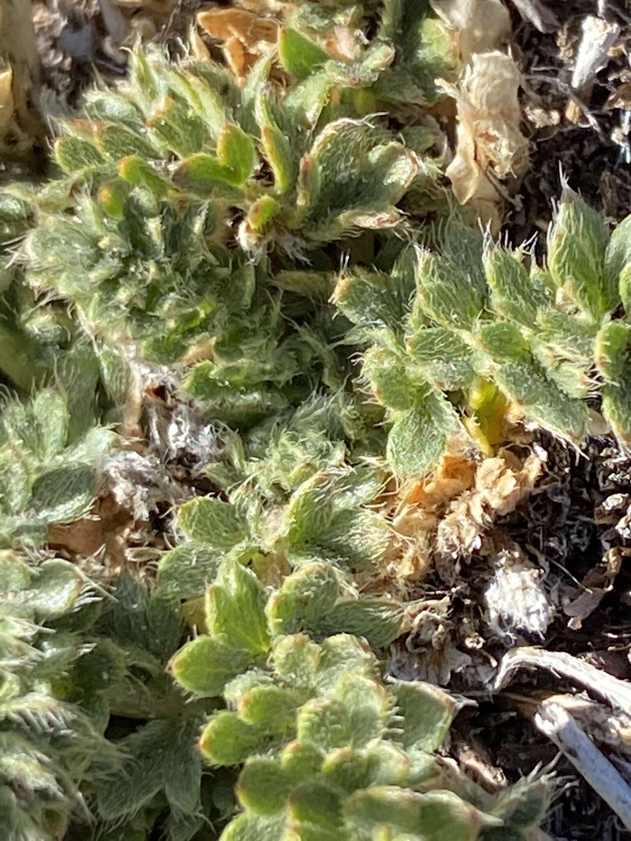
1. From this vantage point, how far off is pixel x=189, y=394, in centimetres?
roughly 8.9cm
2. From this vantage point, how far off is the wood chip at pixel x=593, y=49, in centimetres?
roughly 9.2cm
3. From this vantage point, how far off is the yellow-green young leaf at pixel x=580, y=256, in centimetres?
roughly 8.0cm
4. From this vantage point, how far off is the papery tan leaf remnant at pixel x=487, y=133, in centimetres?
roughly 9.0cm
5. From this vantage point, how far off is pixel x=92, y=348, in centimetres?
roughly 9.2cm
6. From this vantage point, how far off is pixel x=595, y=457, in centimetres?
roughly 8.7cm
